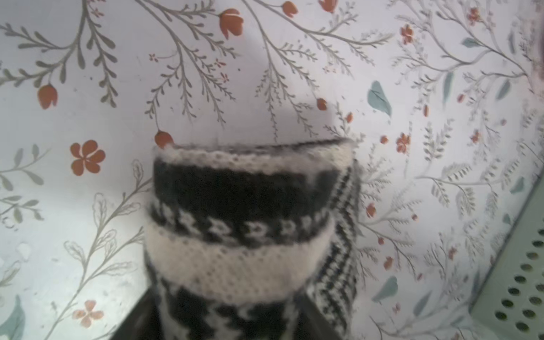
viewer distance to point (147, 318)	6.1 cm
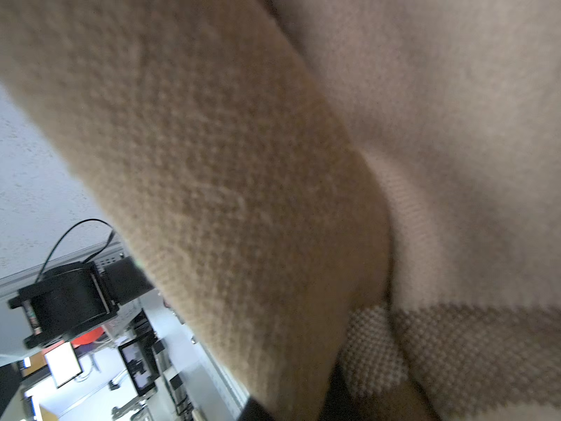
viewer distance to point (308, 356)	6.4 cm
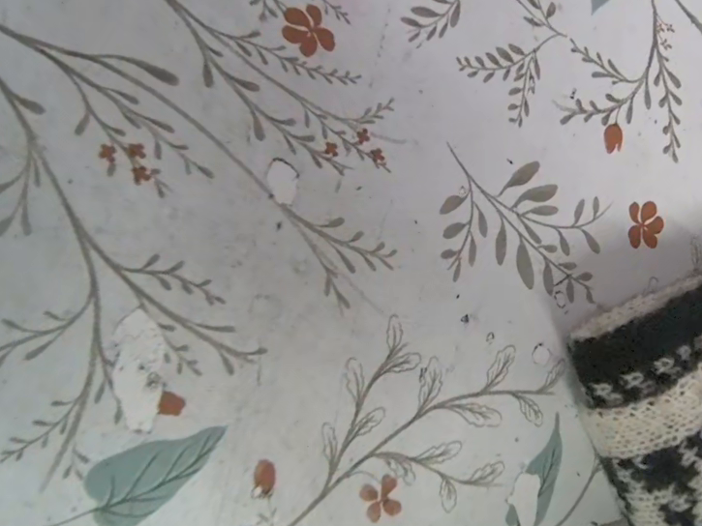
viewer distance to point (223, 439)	17.8 cm
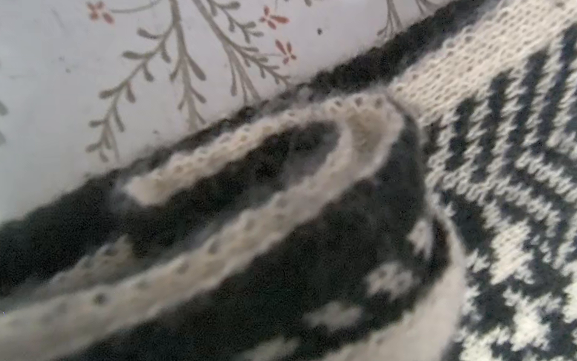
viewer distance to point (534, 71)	10.8 cm
